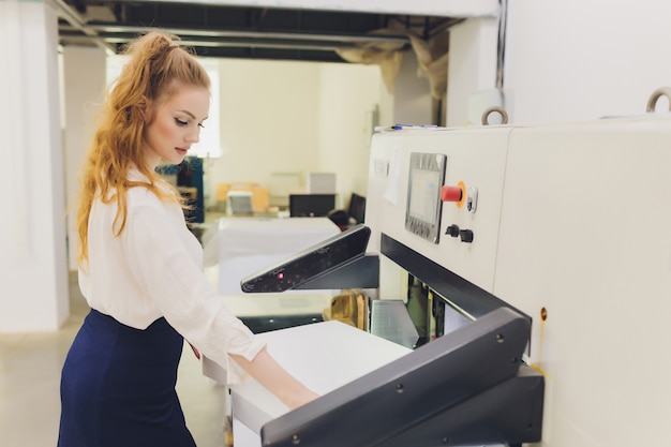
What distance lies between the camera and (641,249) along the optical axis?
0.67m

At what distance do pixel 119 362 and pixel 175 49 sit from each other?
2.05 feet

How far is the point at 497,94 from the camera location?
3.35 metres

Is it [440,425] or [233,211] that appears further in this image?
[233,211]

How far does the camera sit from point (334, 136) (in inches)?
357

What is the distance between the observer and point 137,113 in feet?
3.66

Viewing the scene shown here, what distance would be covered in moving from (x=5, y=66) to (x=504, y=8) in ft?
10.0

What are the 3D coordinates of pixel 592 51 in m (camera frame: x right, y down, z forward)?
(1.21, -0.81, 2.77)

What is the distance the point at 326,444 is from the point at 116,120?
28.4 inches

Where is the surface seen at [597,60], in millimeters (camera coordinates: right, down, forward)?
(1224, -761, 2734)

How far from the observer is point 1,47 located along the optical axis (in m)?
3.57

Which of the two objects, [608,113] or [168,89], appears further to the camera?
[608,113]

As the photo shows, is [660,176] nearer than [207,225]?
Yes

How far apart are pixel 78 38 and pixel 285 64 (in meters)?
5.49

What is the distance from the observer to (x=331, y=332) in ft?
4.41

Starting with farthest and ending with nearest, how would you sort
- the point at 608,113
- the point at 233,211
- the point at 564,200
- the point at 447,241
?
the point at 233,211 → the point at 608,113 → the point at 447,241 → the point at 564,200

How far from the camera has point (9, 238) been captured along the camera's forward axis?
3.77m

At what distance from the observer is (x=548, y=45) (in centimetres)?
311

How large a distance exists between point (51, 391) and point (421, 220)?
8.32 ft

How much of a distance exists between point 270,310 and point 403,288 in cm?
43

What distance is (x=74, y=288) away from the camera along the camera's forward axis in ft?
17.1

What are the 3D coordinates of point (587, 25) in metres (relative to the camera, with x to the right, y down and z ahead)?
(1.21, -0.95, 2.80)

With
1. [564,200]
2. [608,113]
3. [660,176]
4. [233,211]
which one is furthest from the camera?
[233,211]
